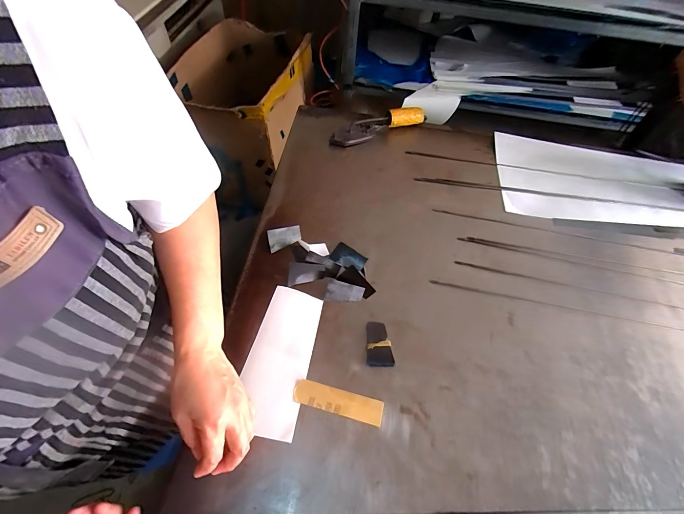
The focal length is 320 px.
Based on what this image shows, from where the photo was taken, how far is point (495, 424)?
0.45m

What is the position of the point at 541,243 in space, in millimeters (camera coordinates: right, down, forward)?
(386, -26, 619)

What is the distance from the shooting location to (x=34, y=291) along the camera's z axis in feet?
0.62

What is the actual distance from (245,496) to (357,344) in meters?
0.23

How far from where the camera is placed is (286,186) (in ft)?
2.16

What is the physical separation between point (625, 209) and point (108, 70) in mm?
890

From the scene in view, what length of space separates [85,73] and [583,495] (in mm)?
693

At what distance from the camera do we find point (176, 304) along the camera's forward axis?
0.35 metres

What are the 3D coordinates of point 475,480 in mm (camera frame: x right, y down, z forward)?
(171, 285, 408)

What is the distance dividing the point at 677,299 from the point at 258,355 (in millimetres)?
730

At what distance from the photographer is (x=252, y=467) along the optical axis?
15.70 inches

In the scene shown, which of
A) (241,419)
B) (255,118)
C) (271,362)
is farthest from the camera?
(255,118)

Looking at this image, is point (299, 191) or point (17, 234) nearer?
point (17, 234)

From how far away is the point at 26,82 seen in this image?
0.476 ft

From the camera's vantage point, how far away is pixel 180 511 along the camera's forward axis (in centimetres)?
36.8

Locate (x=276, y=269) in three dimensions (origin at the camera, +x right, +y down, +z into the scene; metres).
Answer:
(-0.112, 0.022, 0.551)

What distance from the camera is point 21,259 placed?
171 millimetres

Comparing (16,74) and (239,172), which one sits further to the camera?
(239,172)

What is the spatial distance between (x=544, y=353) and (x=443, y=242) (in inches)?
9.60

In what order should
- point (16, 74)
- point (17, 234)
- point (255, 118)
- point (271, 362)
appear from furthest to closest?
point (255, 118) → point (271, 362) → point (17, 234) → point (16, 74)

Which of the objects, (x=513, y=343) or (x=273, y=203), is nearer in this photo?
(x=513, y=343)

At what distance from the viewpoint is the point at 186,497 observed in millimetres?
374

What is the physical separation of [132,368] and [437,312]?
43.0 cm
